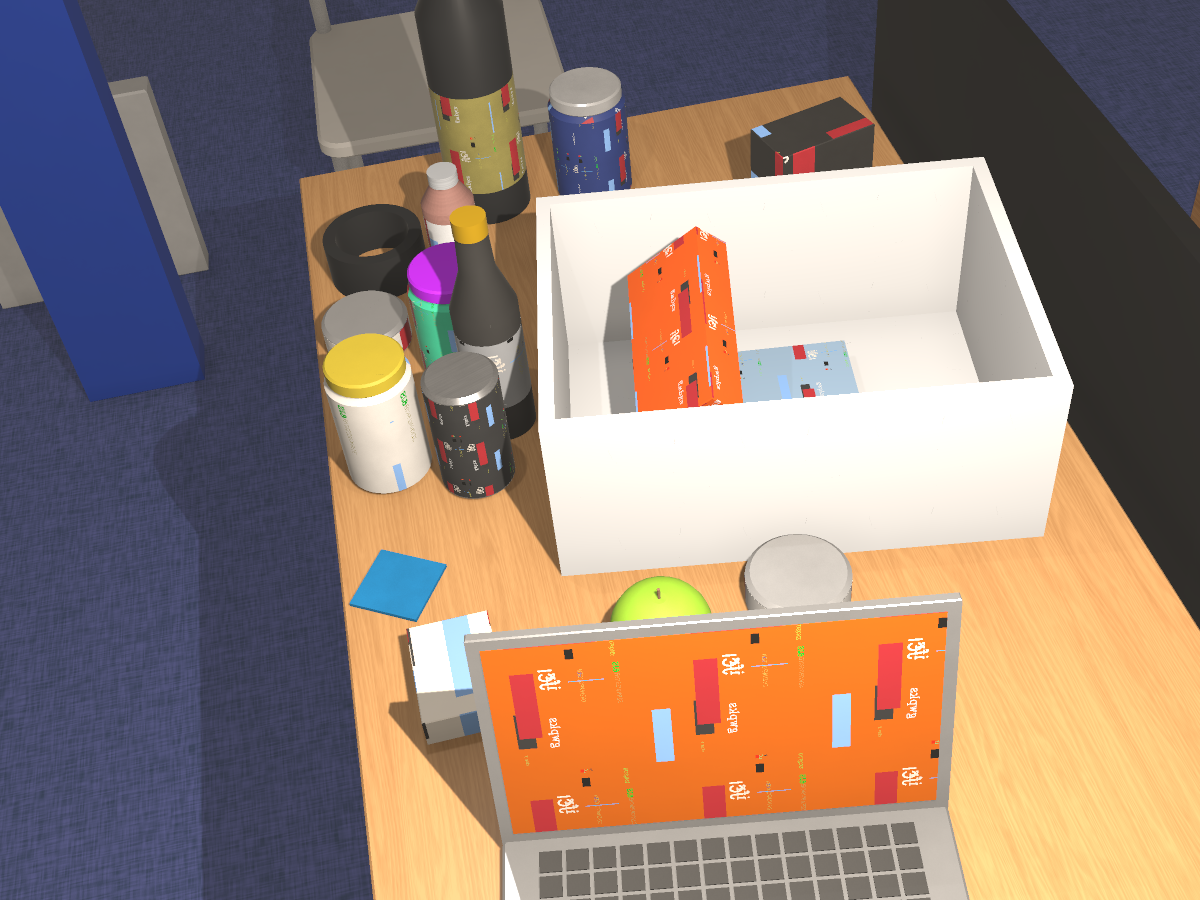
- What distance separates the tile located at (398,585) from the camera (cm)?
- 122 cm
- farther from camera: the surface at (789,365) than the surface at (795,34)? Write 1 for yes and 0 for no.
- 0
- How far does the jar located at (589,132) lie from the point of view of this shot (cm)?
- 150 cm
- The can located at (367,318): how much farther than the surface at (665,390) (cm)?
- 25 cm
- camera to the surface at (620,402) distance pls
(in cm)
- 135 cm
